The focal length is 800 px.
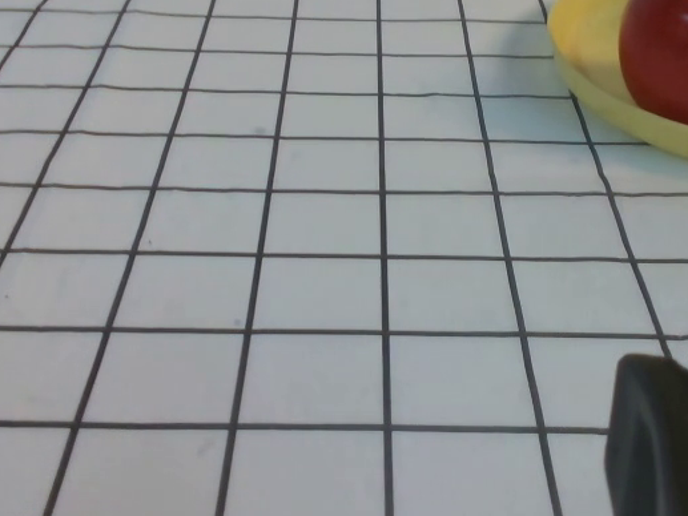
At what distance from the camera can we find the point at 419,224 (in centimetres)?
32.9

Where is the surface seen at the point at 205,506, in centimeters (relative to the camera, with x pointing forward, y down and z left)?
(23.6, 7.2, 4.0)

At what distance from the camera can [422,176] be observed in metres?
0.354

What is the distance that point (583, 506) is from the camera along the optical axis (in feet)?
0.772

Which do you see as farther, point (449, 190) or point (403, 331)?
point (449, 190)

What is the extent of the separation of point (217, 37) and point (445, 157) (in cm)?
16.0

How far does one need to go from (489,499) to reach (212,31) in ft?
1.024

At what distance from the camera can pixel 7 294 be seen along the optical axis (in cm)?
30.0

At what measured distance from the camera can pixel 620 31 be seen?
0.368 m

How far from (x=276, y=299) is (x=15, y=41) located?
245 mm

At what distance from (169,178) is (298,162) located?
0.184 ft

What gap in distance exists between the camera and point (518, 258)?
12.35 inches

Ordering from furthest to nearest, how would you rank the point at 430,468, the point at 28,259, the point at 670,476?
1. the point at 28,259
2. the point at 430,468
3. the point at 670,476

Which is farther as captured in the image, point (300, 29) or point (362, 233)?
point (300, 29)

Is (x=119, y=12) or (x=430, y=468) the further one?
(x=119, y=12)

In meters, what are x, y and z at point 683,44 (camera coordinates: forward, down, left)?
(0.332, -0.089, -0.140)

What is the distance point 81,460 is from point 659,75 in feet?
0.897

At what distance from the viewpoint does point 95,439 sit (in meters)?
0.254

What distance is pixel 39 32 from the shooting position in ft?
1.471

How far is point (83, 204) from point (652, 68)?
24.8cm

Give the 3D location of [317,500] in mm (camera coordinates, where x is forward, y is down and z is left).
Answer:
(237, 71, 8)

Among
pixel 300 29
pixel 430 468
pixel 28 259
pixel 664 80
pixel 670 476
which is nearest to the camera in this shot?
pixel 670 476

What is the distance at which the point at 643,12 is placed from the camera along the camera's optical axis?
0.346 m
